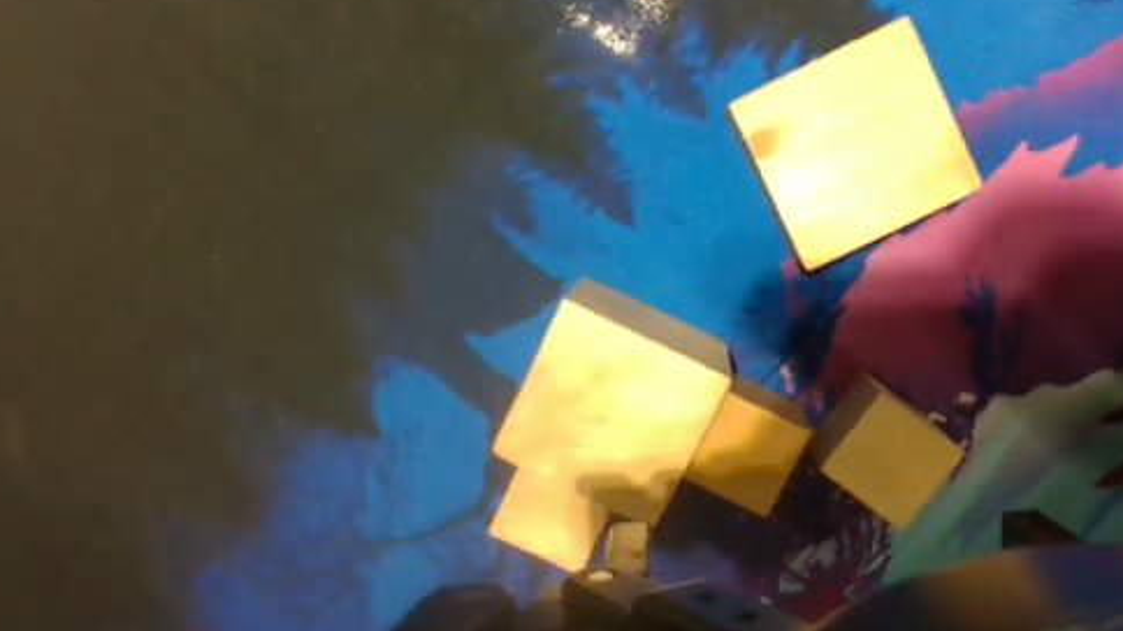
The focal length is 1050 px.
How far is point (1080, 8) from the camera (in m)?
0.312
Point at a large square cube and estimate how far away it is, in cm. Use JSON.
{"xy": [857, 142], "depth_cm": 27.1}
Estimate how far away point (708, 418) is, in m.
0.282
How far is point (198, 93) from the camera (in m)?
0.321
